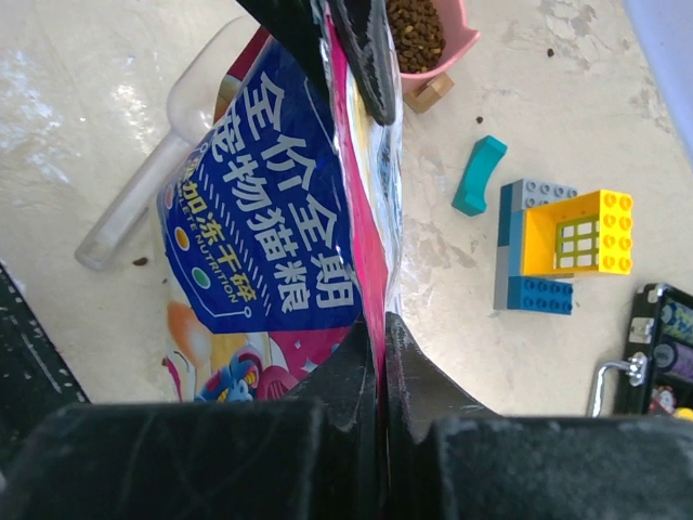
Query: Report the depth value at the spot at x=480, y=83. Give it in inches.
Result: 19.0 in, roughly.
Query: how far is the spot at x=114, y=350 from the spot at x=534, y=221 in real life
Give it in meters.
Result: Somewhere around 0.369 m.
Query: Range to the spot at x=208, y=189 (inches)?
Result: Around 7.8 in.
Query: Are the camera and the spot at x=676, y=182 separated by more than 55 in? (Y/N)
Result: N.
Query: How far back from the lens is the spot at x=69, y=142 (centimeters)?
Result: The depth is 36.3 cm.
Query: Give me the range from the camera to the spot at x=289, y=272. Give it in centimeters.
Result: Roughly 18.1 cm.
